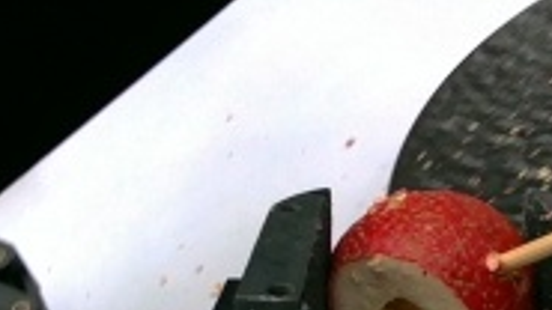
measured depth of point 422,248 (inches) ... 3.4
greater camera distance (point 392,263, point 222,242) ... point 222,242
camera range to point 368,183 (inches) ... 11.1
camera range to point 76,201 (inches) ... 17.4
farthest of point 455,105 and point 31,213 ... point 31,213
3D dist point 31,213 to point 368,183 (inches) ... 11.1
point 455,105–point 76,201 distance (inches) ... 11.0
